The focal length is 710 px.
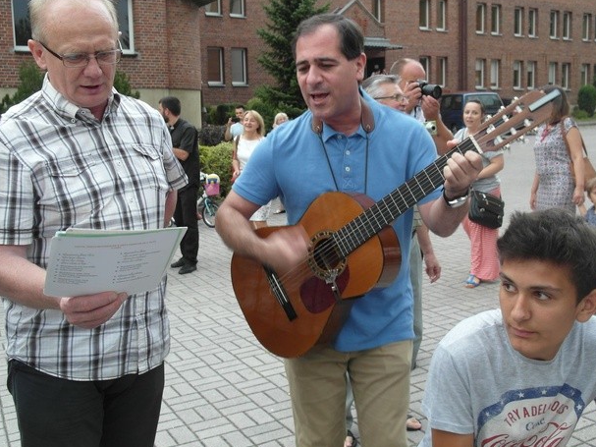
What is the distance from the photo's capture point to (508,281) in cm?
210

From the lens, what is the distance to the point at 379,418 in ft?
9.16

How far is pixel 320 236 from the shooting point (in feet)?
9.45

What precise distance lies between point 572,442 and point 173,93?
23.0 metres

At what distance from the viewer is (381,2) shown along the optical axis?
4098cm

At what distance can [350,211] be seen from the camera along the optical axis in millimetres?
2787

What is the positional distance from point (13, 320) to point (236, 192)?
1130mm

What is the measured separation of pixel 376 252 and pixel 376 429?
27.3 inches

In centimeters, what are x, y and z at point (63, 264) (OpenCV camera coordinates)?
(-59, 10, 179)

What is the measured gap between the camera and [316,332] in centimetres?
280

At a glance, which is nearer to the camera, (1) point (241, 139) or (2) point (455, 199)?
(2) point (455, 199)

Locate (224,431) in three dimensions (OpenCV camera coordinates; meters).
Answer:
(-0.46, 1.30, 4.46)

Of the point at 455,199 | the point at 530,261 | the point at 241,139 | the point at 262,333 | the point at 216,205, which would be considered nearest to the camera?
the point at 530,261

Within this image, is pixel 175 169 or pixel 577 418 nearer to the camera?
pixel 577 418

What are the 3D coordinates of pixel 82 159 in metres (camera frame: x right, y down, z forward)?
(-0.68, -0.20, 2.26)

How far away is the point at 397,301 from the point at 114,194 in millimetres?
1217

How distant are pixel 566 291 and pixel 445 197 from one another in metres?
0.64

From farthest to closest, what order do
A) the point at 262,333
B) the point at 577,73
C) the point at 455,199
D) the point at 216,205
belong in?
1. the point at 577,73
2. the point at 216,205
3. the point at 262,333
4. the point at 455,199

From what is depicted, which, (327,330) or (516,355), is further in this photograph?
(327,330)

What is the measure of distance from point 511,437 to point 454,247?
8370 mm

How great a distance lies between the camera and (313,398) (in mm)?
2916

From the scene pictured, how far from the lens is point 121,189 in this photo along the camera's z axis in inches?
90.9

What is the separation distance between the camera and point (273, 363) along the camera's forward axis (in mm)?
5660
